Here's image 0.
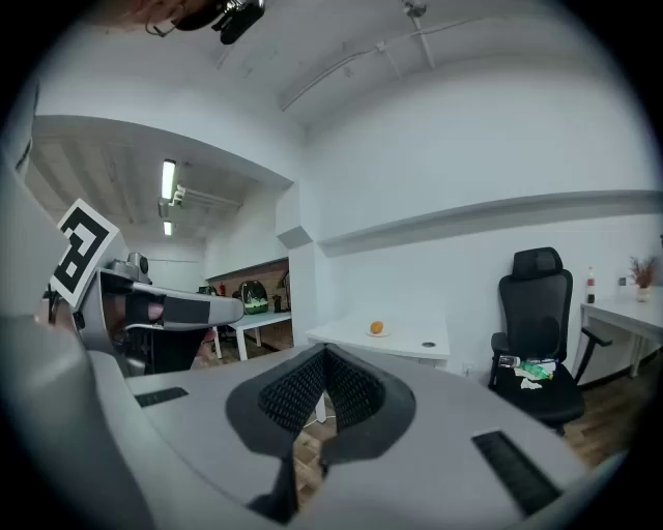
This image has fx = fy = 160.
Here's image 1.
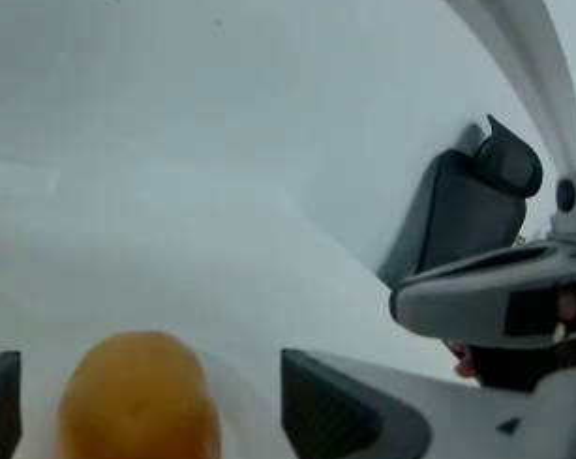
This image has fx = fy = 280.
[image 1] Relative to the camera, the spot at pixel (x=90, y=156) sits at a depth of 35.4 cm.
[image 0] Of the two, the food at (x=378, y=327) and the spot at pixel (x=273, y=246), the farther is the spot at pixel (x=273, y=246).
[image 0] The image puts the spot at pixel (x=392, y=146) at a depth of 106.6 cm.
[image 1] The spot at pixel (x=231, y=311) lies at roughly 25.5 cm from the camera.
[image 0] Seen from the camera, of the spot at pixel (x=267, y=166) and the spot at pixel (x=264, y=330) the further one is the spot at pixel (x=264, y=330).
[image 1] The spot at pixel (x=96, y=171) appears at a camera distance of 36.9 cm.
